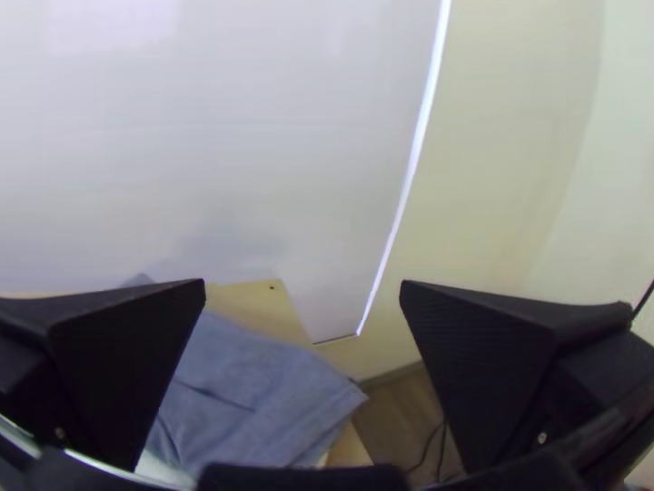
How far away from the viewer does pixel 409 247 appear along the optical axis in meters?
0.775

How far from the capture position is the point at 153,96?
358mm

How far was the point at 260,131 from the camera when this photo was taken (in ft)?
1.506

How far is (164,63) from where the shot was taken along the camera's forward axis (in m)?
0.336

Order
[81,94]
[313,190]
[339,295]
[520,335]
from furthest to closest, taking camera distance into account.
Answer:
[339,295] > [313,190] > [81,94] > [520,335]

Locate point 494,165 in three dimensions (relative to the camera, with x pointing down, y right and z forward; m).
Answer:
(-0.202, 0.460, 0.742)

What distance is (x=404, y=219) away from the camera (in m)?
0.709

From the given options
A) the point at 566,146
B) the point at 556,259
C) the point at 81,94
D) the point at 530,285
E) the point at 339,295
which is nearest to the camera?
the point at 81,94

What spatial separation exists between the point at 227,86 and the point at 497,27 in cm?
60.5

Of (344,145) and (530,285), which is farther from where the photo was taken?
(530,285)

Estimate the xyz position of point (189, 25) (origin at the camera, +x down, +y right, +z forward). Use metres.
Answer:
(-0.298, -0.187, 0.318)

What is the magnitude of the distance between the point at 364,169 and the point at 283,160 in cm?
16.5

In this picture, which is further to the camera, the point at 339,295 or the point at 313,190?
the point at 339,295

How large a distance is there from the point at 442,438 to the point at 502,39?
1447mm

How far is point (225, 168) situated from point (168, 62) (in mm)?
194

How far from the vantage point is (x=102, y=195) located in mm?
402

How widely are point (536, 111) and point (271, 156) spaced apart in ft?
2.557

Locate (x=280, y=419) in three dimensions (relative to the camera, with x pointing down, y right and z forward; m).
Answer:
(0.153, -0.037, 0.240)

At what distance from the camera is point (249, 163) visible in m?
0.483

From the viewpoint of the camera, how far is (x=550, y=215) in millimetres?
1099

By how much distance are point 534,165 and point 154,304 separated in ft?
3.552

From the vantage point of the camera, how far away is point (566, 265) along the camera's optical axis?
1.083 metres

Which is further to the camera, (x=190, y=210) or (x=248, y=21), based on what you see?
(x=190, y=210)
